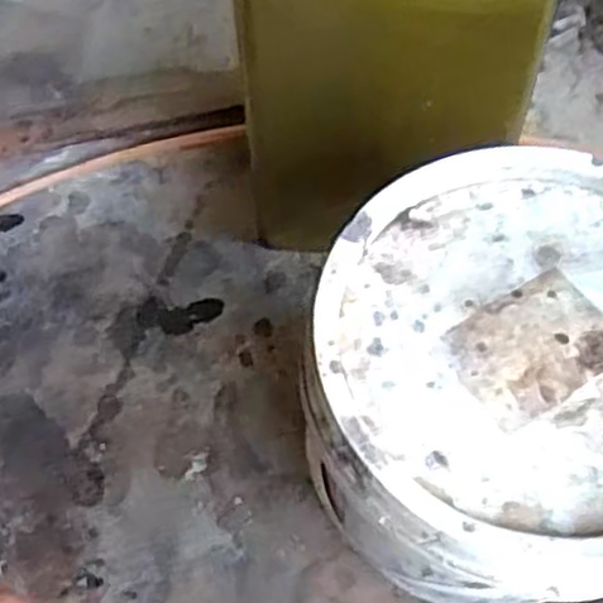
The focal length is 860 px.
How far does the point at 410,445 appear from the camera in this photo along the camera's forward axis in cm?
36.8

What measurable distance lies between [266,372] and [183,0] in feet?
1.21

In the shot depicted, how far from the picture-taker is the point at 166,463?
0.54m

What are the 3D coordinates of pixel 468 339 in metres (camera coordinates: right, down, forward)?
(0.074, 0.017, 0.390)

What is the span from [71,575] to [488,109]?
36.9cm

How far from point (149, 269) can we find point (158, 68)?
198 millimetres

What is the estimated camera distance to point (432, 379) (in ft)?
1.25

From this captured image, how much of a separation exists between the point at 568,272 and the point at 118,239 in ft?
1.13

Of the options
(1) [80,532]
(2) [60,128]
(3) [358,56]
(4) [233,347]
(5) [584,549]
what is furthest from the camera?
(2) [60,128]

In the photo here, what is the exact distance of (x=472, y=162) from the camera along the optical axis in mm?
428

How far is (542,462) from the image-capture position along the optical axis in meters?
0.36

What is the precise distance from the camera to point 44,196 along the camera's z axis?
645 mm

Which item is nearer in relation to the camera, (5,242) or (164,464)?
(164,464)

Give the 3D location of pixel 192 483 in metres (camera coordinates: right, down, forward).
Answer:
(-0.070, 0.116, 0.538)

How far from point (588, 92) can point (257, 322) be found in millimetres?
321

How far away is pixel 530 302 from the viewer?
398 millimetres

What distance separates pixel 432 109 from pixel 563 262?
5.30 inches

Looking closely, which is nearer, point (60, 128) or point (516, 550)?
point (516, 550)

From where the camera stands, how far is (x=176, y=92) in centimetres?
69.2

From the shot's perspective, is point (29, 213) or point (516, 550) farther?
point (29, 213)

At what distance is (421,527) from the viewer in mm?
346

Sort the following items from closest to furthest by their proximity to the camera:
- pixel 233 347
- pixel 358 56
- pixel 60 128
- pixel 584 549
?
pixel 584 549
pixel 358 56
pixel 233 347
pixel 60 128

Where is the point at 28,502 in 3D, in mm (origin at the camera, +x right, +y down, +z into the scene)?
(-175, 129, 534)
